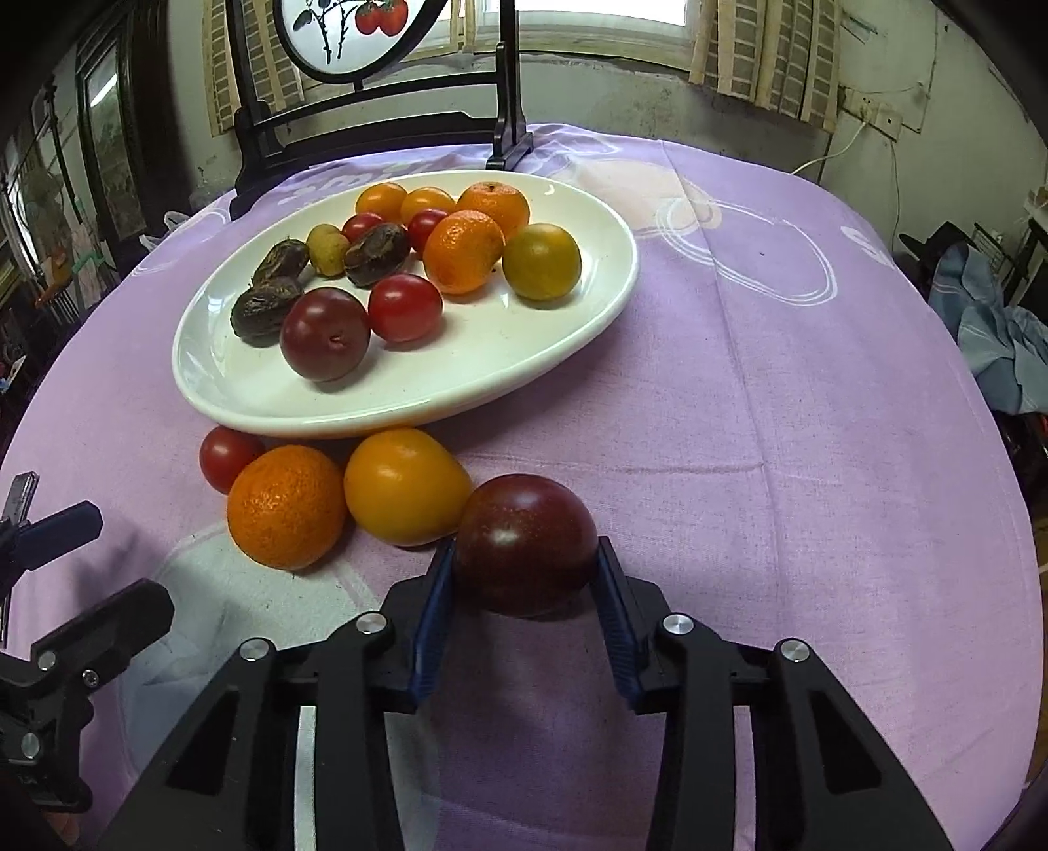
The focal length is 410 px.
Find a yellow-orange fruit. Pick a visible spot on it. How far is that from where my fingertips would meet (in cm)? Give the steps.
Where the fingertips would meet: at (529, 557), depth: about 12.9 cm
Yellow-orange fruit: at (407, 486), depth: about 11.2 cm
Ahead = object depth - fingertip depth = 11.2 - 12.9 = -1.7 cm
Right of the fingertips: about -3.5 cm
Down from the fingertips: about -2.5 cm
Total distance = sqrt(ahead^2 + right^2 + down^2) = sqrt((-1.7)^2 + (-3.5)^2 + (-2.5)^2) = 4.6 cm
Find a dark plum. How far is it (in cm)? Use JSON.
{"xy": [524, 543], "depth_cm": 9.8}
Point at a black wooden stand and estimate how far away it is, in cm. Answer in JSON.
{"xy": [367, 131], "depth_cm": 32.9}
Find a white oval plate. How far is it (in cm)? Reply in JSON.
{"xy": [458, 366], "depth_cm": 16.5}
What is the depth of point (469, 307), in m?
0.19
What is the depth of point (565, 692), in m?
0.10
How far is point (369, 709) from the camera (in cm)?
5.4
